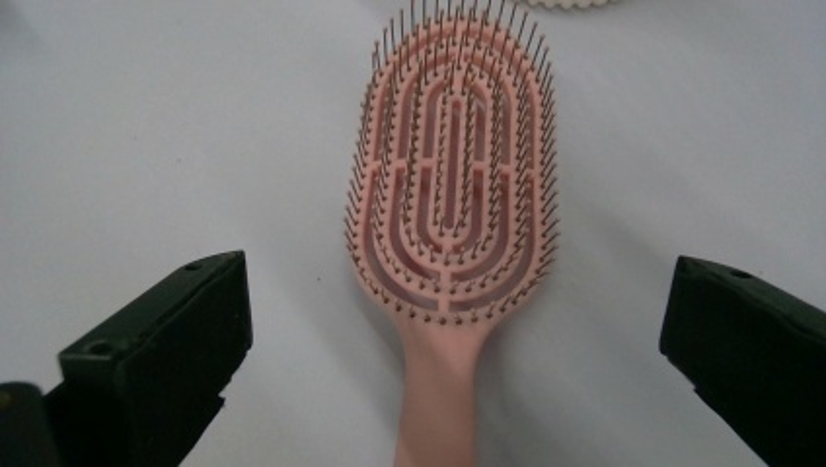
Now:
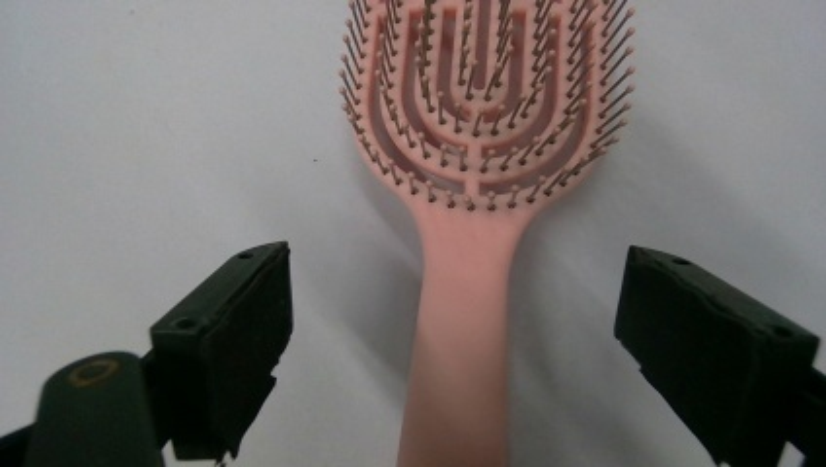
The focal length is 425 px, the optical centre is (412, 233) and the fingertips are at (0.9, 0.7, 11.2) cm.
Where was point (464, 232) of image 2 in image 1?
[438, 341]
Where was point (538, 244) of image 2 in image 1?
[497, 351]
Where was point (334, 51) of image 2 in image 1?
[339, 204]
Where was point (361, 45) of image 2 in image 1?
[358, 191]
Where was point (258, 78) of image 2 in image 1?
[275, 216]
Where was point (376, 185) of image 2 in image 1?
[368, 304]
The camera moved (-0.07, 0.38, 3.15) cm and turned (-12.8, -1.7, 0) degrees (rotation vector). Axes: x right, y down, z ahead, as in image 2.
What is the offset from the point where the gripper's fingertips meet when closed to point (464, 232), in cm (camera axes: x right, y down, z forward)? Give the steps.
Same point in image 1: (438, 341)
Lens distortion: small
With the camera's turn undone = (438, 341) rotated by (12.8, 1.7, 0) degrees = (450, 244)
Parallax in x = 450 - 464 = -14 px
Pixels from centre = 450 - 412 = 38 px
Depth = (focal length · move right - pixels from centre · move ahead) / parallax = (425 · (-0.07) - 38 · 3.15) / (-14) = (-29.75 - 119.7) / (-14) = -149.45 / (-14) = 10.7 cm
Right of the camera = (x - centre x) · depth / focal length = (464 - 412) · 10.7 / 425 = 1.3 cm
Down from the camera = (y - centre y) · depth / focal length = (232 - 233) · 10.7 / 425 = 0.0 cm
From the fingertips = (right, down, depth) - fingertips = (1.3, 0.0, 10.7) - (0.9, 0.7, 11.2) = (0.4, -0.7, -0.5) cm
Would the fingertips close on that exact spot? yes
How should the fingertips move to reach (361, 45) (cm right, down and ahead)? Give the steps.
Same point in image 1: (358, 191)
Lens distortion: small
With the camera's turn undone = (358, 191) rotated by (12.8, 1.7, 0) degrees = (368, 92)
Parallax in y = 92 - 45 = 47 px
Pixels from centre = 92 - 233 = -141 px
Depth = (focal length · move down - pixels from centre · move ahead) / parallax = (425 · 0.38 - (-141) · 3.15) / 47 = (161.5 - (-444.15)) / 47 = 605.65 / 47 = 12.9 cm
Right of the camera = (x - centre x) · depth / focal length = (361 - 412) · 12.9 / 425 = -1.5 cm
Down from the camera = (y - centre y) · depth / focal length = (45 - 233) · 12.9 / 425 = -5.7 cm
From the fingertips = (right, down, depth) - fingertips = (-1.5, -5.7, 12.9) - (0.9, 0.7, 11.2) = (-2.4, -6.4, 1.7) cm
Would the fingertips close on that exact spot? no
